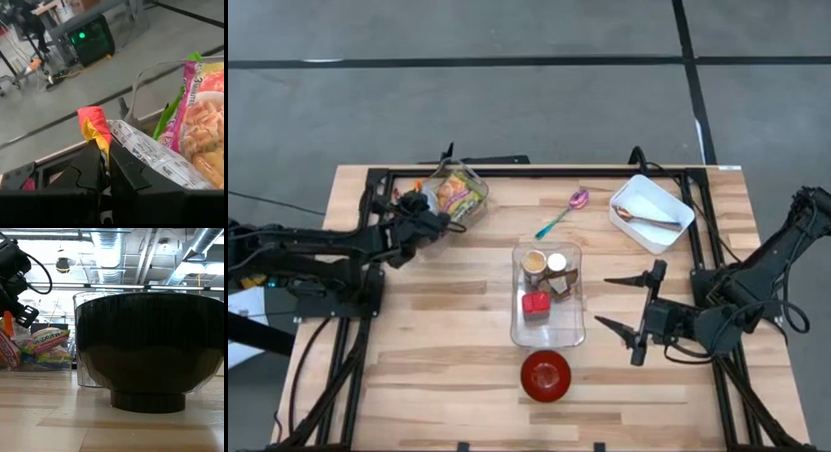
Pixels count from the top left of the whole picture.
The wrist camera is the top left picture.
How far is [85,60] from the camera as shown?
104.86 inches

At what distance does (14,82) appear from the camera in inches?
119.67

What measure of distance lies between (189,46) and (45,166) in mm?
2193

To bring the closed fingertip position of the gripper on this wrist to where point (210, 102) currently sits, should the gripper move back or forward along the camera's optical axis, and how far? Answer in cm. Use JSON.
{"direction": "forward", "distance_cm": 2.6}

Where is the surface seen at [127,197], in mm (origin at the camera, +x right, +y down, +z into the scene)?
(5, 27, 65)

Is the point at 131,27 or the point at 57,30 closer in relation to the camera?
the point at 57,30

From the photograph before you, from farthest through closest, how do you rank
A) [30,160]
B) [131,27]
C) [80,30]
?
[131,27] → [80,30] → [30,160]

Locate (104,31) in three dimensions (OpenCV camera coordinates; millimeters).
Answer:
(-104, -1007, 2534)

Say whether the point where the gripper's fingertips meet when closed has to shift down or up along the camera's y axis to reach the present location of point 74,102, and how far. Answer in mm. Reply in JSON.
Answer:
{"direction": "up", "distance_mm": 125}

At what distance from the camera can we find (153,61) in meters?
2.203

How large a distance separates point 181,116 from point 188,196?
0.112 metres

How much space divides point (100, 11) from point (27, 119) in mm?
1599

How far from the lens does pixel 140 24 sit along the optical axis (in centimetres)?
302.2

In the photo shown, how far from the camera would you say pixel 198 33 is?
227.7 centimetres

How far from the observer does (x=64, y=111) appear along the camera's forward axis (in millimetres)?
2114

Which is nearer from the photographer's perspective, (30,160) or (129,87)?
(30,160)

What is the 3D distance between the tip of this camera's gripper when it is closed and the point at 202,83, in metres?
0.085

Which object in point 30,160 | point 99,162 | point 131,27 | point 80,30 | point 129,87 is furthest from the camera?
point 131,27

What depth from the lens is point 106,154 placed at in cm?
9.0

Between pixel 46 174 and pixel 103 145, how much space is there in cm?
22.7

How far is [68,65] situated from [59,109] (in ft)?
3.078

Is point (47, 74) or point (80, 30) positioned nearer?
point (80, 30)

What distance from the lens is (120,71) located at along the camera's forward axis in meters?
2.287

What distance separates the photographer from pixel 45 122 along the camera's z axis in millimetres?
2077

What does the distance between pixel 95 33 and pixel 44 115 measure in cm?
120.3

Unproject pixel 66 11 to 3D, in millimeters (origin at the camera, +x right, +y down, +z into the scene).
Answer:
(-616, -1374, 2682)

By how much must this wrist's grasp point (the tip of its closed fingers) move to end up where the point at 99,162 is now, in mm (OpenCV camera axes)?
(0, -1, -32)
